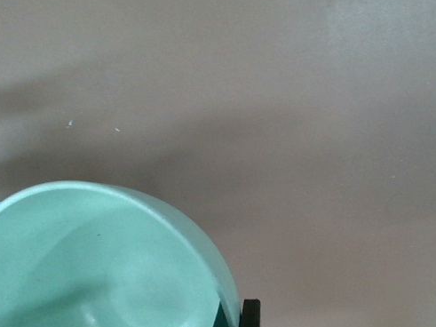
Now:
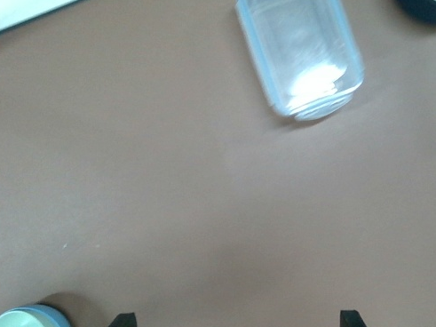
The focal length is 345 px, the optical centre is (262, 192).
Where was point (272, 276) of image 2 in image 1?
[362, 207]
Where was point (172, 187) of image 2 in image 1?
[237, 55]
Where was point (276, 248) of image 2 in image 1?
[377, 169]
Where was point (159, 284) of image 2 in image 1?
[201, 197]
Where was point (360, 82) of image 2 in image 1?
out of view
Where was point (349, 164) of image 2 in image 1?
out of view
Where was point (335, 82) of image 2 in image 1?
out of view
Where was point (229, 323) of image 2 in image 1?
[290, 259]
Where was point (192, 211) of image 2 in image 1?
[262, 98]
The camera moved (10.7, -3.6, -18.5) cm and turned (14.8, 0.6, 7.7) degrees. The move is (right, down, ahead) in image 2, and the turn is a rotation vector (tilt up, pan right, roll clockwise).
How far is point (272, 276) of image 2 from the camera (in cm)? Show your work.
In image 1: (362, 207)
Lens distortion: small
Corrected for the turn = (362, 207) rotated by (-14.8, -0.6, -7.7) degrees = (369, 285)
Parallax in x = 369 - 272 = 97 px
Pixels from centre = 369 - 262 = 107 px
Depth = (focal length × move right - pixels from centre × move ahead) / parallax = (345 × 10.7 - 107 × (-18.5)) / 97 = (3691.5 - (-1979.5)) / 97 = 5671 / 97 = 58.5 cm
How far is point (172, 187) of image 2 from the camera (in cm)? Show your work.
In image 1: (237, 55)
Lens distortion: small
Corrected for the turn = (237, 55) rotated by (-14.8, -0.6, -7.7) degrees = (224, 155)
Parallax in x = 224 - 172 = 52 px
Pixels from centre = 224 - 262 = -38 px
Depth = (focal length × move right - pixels from centre × move ahead) / parallax = (345 × 10.7 - (-38) × (-18.5)) / 52 = (3691.5 - 703) / 52 = 2988.5 / 52 = 57.5 cm
